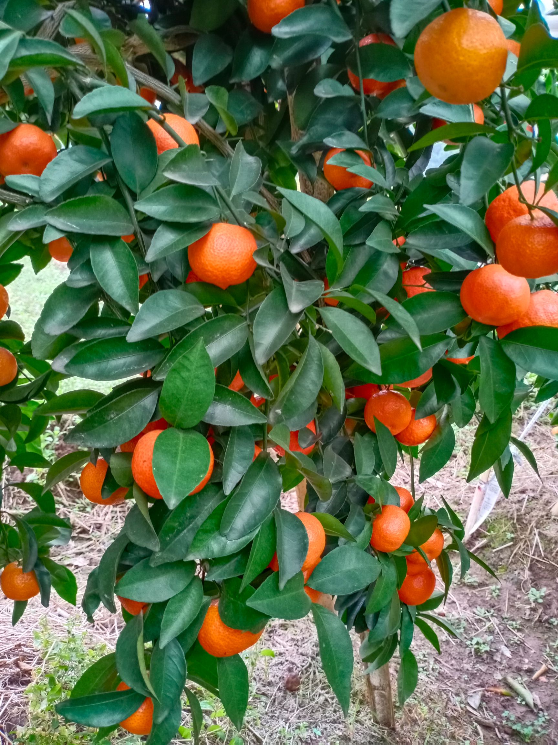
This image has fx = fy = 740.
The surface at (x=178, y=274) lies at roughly 64cm from the camera.
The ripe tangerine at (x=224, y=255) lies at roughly 59cm from the camera.
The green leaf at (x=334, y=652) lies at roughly 66cm from the camera.
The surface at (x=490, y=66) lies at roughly 51cm from the camera.
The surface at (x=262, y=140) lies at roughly 82cm from the camera.
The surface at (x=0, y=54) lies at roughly 51cm from the camera.
